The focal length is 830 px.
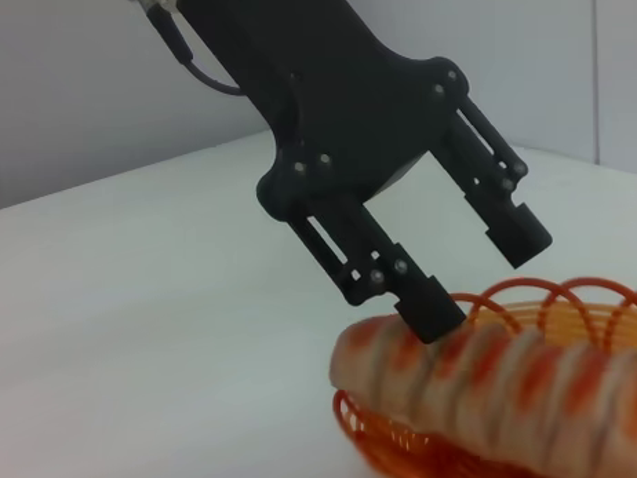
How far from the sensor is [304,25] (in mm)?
270

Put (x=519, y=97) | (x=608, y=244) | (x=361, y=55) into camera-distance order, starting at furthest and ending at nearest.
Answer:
(x=519, y=97)
(x=608, y=244)
(x=361, y=55)

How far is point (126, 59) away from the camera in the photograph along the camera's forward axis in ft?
3.02

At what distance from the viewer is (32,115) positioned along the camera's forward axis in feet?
2.96

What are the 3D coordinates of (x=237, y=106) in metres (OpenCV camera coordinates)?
(-0.094, -0.155, 0.986)

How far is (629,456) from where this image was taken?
0.26 metres

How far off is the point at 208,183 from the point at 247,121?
0.21 meters

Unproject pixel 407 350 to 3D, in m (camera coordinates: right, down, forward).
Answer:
(0.033, 0.041, 0.306)

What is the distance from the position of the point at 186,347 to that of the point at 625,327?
249 mm

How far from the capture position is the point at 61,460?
1.325 feet

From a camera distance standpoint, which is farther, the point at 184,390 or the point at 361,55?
the point at 184,390

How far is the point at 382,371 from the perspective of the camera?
0.31 meters

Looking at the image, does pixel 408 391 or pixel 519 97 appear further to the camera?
pixel 519 97

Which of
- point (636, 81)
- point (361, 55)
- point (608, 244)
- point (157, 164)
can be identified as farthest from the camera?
point (157, 164)

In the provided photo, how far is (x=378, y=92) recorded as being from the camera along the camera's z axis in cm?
26.9

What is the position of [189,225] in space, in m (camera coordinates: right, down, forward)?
(-0.106, -0.011, 0.697)

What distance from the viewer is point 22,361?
0.51 meters

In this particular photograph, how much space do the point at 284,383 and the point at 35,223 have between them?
0.43m

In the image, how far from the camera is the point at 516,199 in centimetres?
61.5

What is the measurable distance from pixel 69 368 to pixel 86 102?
0.49 metres

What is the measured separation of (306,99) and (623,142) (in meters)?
0.44

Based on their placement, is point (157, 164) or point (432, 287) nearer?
point (432, 287)

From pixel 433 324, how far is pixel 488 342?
0.03m
